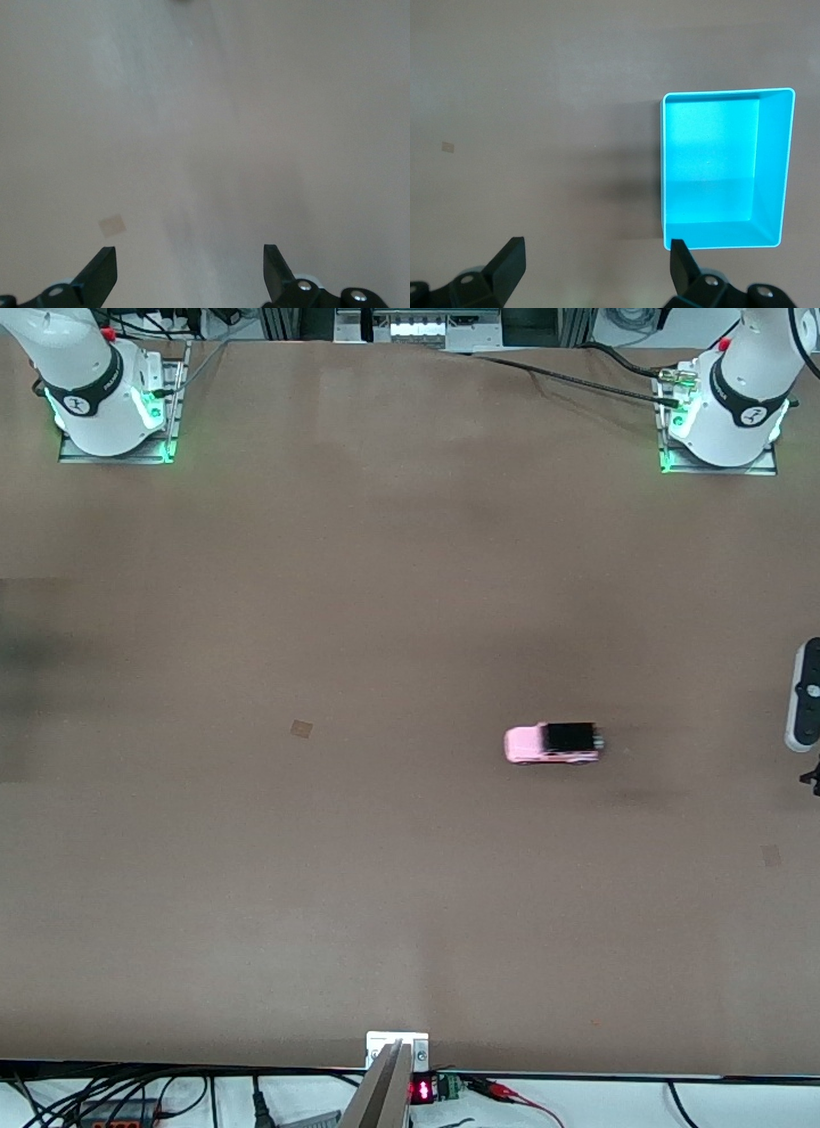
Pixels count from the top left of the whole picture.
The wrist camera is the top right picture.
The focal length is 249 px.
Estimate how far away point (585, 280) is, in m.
0.645
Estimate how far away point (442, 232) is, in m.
0.628
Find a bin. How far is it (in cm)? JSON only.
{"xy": [664, 167], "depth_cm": 48.5}
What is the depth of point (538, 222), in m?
0.616
